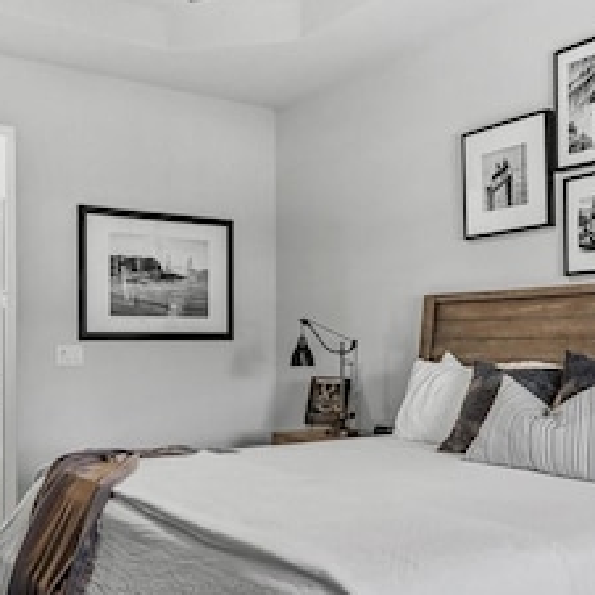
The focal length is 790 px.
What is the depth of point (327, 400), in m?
4.572
